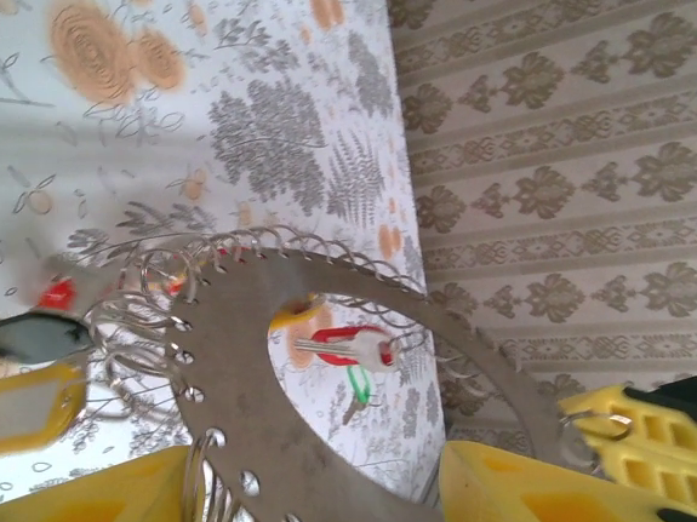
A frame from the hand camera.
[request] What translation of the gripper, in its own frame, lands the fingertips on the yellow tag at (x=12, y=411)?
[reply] 9.8 centimeters to the left, 2.7 centimeters down, 4.8 centimeters forward
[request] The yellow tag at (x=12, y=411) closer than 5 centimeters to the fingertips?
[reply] No
